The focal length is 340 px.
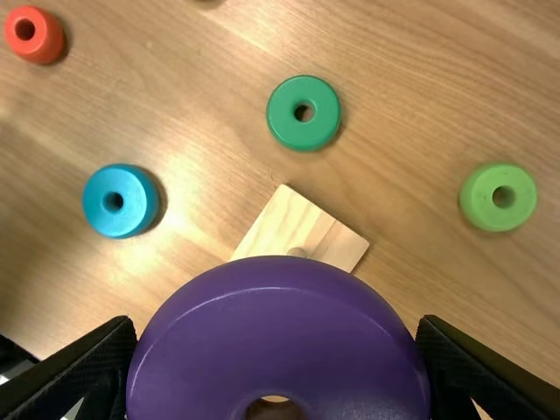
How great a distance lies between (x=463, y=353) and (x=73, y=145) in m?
0.324

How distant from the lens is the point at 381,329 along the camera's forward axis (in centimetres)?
7.6

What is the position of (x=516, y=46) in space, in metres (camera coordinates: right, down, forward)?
(0.189, -0.128, 0.261)

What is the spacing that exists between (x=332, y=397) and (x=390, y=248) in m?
0.219

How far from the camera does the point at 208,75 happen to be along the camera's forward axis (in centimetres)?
28.2

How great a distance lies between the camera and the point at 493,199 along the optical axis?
262mm

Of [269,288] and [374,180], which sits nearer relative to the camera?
[269,288]

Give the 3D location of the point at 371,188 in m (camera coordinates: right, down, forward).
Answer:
(0.079, -0.019, 0.278)

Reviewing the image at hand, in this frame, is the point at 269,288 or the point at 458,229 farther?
the point at 458,229

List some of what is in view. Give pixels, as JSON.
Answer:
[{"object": "light green ring", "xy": [499, 197]}, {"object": "thick purple ring", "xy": [280, 332]}]

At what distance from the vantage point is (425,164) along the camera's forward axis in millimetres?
273

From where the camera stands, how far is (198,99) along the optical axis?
0.284 m

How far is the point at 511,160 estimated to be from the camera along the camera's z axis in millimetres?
268

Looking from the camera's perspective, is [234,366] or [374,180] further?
[374,180]

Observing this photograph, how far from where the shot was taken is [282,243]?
270 mm

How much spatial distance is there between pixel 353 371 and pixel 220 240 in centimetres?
22.3

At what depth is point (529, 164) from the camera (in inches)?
10.52

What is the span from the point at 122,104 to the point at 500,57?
1.016 feet
